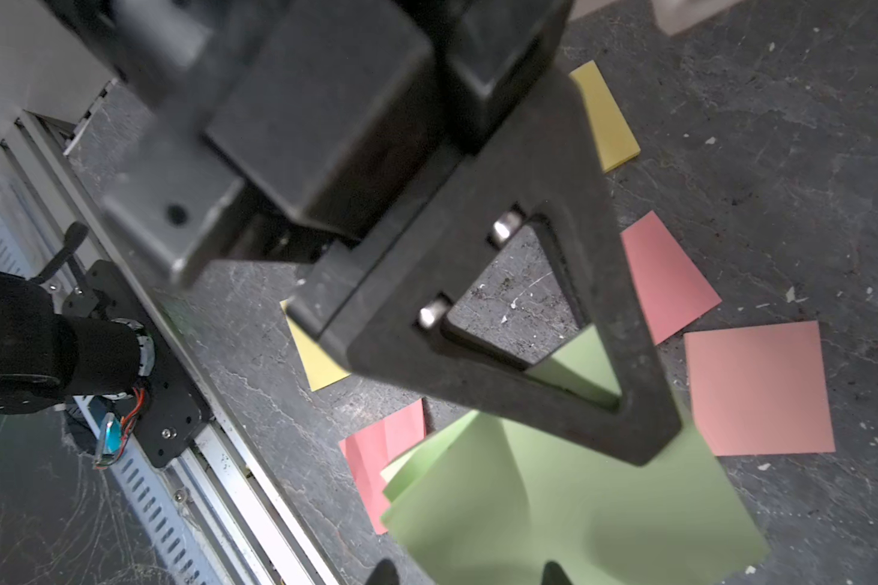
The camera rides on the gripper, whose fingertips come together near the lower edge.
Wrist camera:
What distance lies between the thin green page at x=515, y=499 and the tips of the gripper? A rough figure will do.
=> About 2 cm straight-line.
